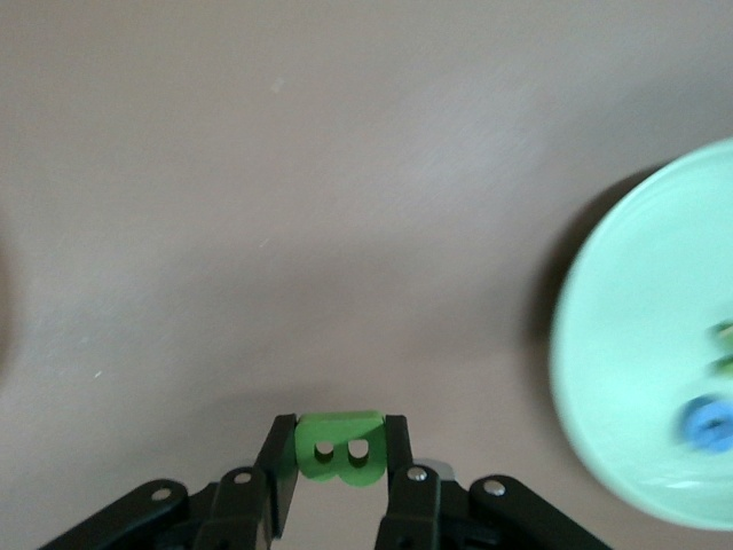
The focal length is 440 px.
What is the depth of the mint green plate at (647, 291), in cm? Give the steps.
True span ≈ 16.6 cm
Edges: (641, 183), (641, 508)
Apparent span = 508 - 183 = 325 px
Distance from the camera = focal length × true span / apparent span = 440 × 16.6 / 325 = 22.5 cm
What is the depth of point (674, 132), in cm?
23.1
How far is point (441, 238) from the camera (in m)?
0.24
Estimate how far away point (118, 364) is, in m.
0.24
